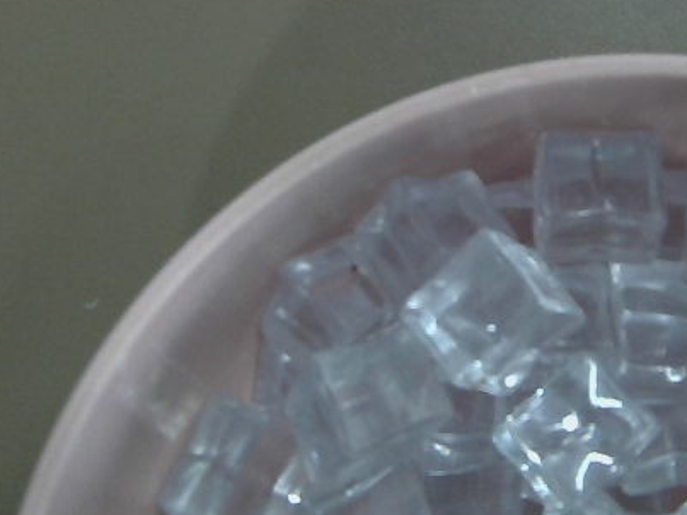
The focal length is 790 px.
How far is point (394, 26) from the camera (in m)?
0.222
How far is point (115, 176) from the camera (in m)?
0.217
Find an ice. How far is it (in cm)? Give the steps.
Position in the image: (495, 304)
Edge pixels: (440, 364), (545, 264)
Apparent span = √((545 − 440)² + (364 − 264)²) = 145 px
Actual span ≈ 2.7 cm
Depth = focal length × actual span ÷ apparent span = 790 × 2.7 ÷ 145 = 14.7 cm
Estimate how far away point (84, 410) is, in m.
0.119
